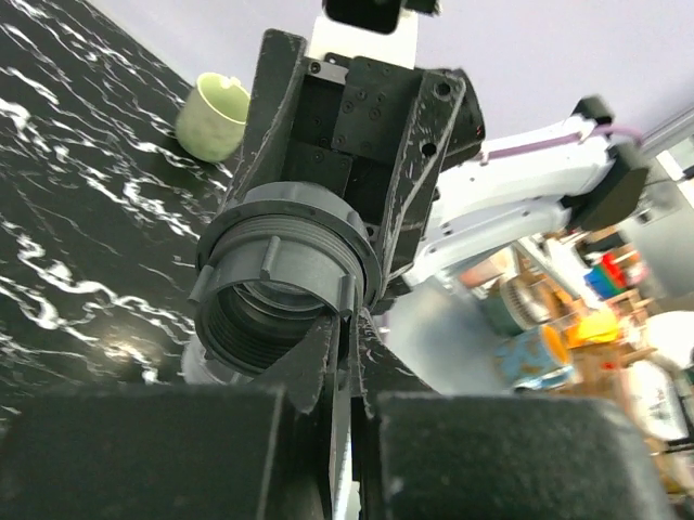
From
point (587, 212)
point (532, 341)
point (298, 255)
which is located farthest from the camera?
point (532, 341)

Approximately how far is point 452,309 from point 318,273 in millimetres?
746

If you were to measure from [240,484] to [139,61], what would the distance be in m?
0.726

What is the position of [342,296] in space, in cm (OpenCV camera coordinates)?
(-0.2, 1.0, 13.2)

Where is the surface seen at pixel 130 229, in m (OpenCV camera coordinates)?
(-0.240, -0.038, 0.463)

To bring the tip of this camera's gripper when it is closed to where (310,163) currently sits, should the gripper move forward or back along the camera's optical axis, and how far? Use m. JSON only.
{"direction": "forward", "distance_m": 0.084}

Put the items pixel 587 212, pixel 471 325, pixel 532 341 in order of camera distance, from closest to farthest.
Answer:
pixel 587 212
pixel 532 341
pixel 471 325

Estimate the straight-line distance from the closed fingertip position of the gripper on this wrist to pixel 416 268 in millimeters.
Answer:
349

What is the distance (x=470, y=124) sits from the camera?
0.972 feet

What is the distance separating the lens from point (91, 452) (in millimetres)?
31

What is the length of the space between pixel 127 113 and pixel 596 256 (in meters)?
1.364

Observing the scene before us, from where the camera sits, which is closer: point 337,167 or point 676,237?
point 337,167

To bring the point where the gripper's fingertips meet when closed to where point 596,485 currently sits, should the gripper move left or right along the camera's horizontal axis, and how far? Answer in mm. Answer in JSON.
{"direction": "right", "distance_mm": 19}

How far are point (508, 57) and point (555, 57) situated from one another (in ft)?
0.223

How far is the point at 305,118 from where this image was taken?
0.777 ft

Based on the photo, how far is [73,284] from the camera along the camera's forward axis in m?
0.394

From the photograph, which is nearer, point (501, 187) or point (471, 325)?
point (501, 187)

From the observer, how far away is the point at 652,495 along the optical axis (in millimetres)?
29

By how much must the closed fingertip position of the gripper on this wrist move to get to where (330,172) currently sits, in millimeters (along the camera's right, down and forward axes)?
(-8, -70, 84)

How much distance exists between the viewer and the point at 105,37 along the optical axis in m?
0.592

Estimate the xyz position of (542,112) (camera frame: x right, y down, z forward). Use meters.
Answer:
(0.312, -0.244, 0.674)

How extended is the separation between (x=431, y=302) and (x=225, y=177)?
17.07 inches

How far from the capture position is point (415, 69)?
0.218 meters

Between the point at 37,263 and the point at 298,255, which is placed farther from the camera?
the point at 37,263

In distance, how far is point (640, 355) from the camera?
2823 mm

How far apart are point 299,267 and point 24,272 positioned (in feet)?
1.208

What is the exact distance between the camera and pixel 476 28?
607 millimetres
